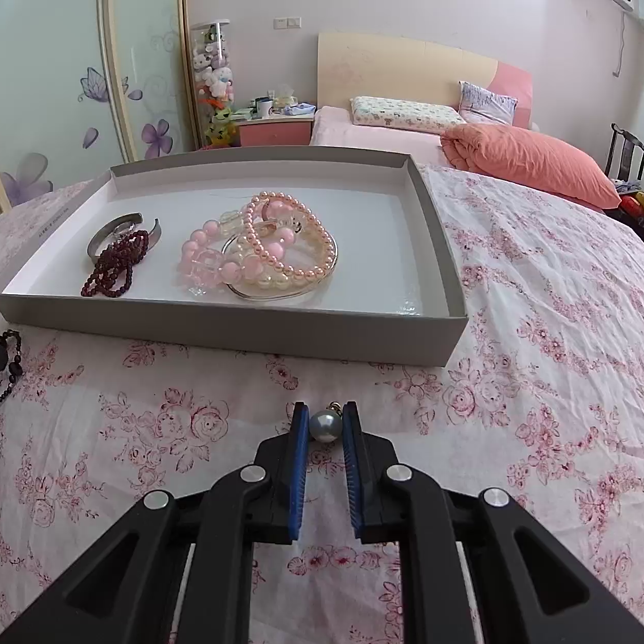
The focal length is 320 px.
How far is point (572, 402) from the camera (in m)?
0.129
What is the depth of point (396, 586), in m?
0.084
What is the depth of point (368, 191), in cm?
25.4
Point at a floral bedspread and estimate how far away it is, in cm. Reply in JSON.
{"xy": [581, 393], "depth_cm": 13.2}
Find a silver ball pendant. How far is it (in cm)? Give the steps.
Location: (324, 425)
Opposite edges: (321, 410), (330, 442)
Apparent size = √((330 - 321)² + (442 - 410)²) = 33 px
Real size ≈ 1.3 cm
Distance from the camera = focal length × real size / apparent size = 320 × 1.3 / 33 = 12.6 cm
